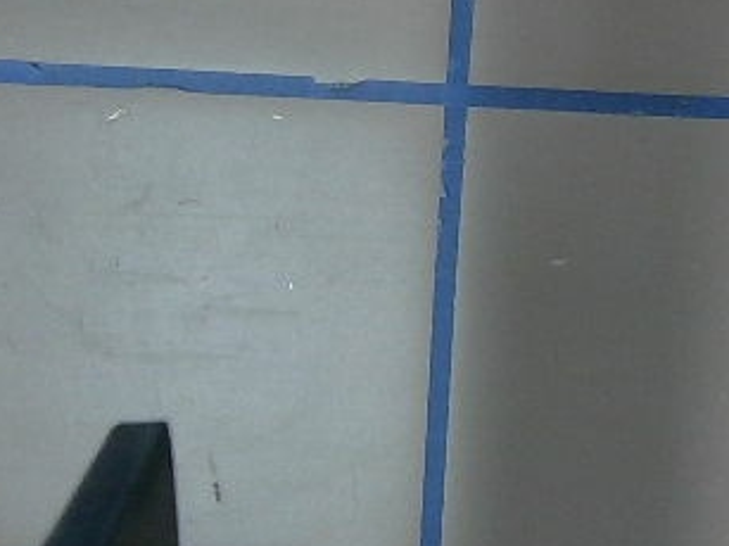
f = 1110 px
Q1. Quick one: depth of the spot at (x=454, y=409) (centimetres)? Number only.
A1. 52.3

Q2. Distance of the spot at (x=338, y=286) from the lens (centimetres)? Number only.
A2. 51.3

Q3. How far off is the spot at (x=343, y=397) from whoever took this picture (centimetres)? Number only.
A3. 52.6

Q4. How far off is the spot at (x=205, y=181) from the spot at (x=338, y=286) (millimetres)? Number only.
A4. 77

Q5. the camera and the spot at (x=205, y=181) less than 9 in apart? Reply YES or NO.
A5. NO

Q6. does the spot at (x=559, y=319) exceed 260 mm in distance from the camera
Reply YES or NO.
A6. YES

